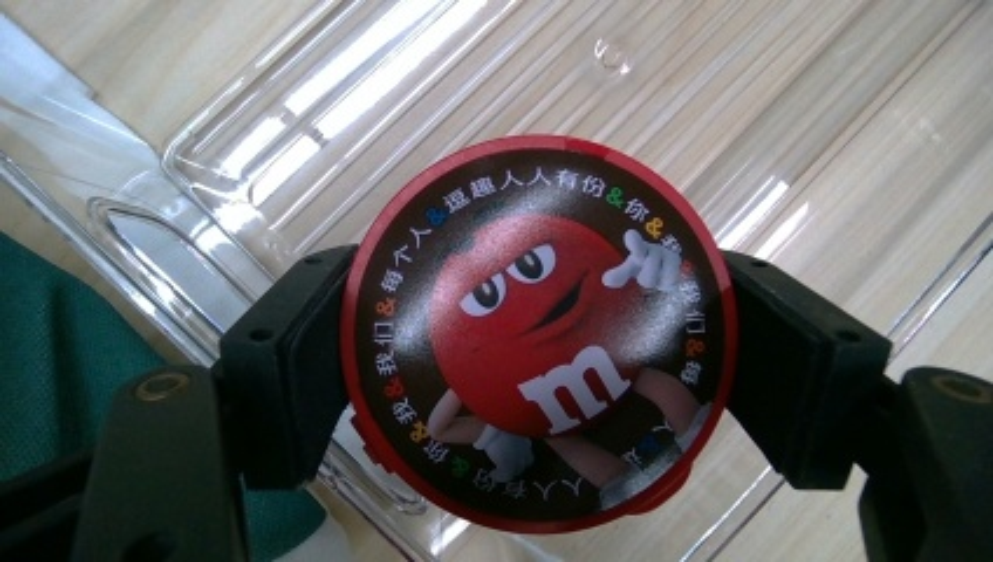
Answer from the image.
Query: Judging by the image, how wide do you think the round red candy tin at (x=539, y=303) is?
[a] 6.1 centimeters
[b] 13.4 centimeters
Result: a
